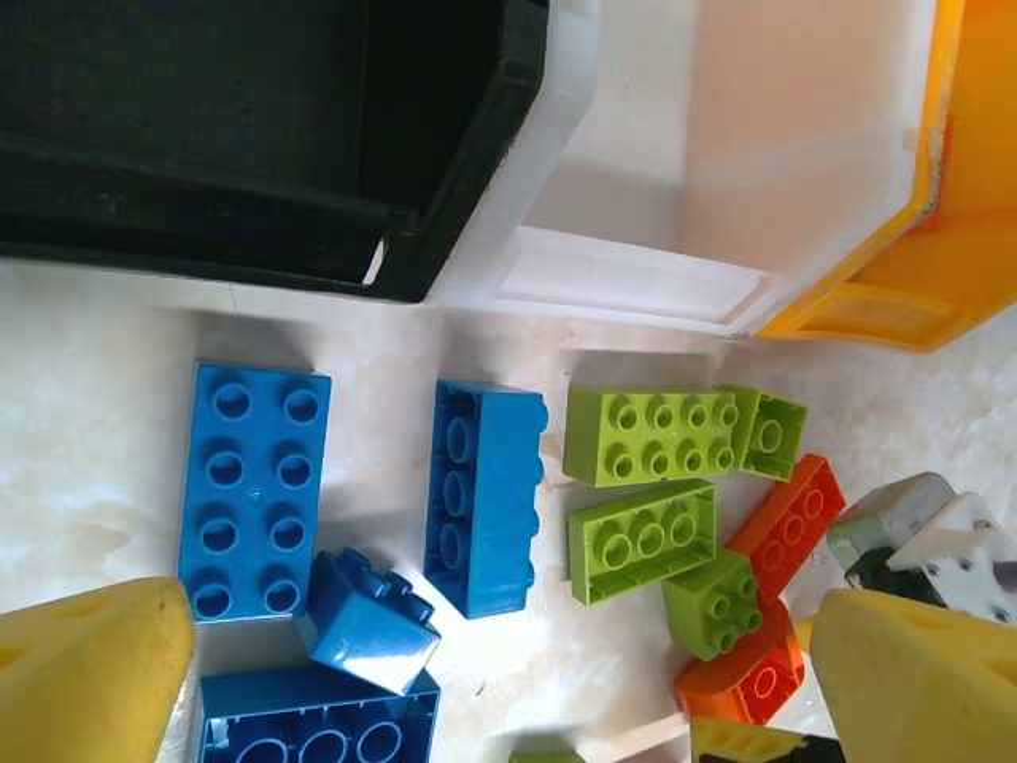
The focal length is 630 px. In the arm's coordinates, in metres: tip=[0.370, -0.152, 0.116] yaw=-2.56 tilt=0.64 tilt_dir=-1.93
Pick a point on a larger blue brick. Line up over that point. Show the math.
Larger blue brick: at (259, 422)
Going straight down, the gripper lands at: (320, 477)
Offset right in the picture ≈ -0.019 m
Offset up in the picture ≈ 0.020 m
Picture right, in the arm's axes = (cos(yaw), sin(yaw)) = (cos(-2.56), sin(-2.56)) = (-0.836, -0.549)
Picture up, in the arm's axes = (-sin(yaw), cos(yaw)) = (0.549, -0.836)
Move = offset right · picture right + offset up · picture up = -0.019 · (-0.836, -0.549) + 0.020 · (0.549, -0.836) = (0.027, -0.006) m
New position = tip + move = (0.370, -0.152) + (0.027, -0.006) = (0.397, -0.158) m
Distance to move = √(0.027² + (-0.006)²) = 0.028 m
Lined up to begin with (within 0.02 m)? 0.028 ≥ 0.02, so no
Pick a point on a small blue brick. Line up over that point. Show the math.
Small blue brick: at (366, 628)
Going straight down, the gripper lands at: (320, 477)
Offset right in the picture ≈ 0.002 m
Offset up in the picture ≈ -0.034 m
Picture right, in the arm's axes = (cos(yaw), sin(yaw)) = (cos(-2.56), sin(-2.56)) = (-0.836, -0.549)
Picture up, in the arm's axes = (-sin(yaw), cos(yaw)) = (0.549, -0.836)
Move = offset right · picture right + offset up · picture up = 0.002 · (-0.836, -0.549) + (-0.034) · (0.549, -0.836) = (-0.020, 0.027) m
New position = tip + move = (0.370, -0.152) + (-0.020, 0.027) = (0.350, -0.125) m
Distance to move = √((-0.020)² + 0.027²) = 0.034 m
Lined up to begin with (within 0.02 m)? 0.034 ≥ 0.02, so no
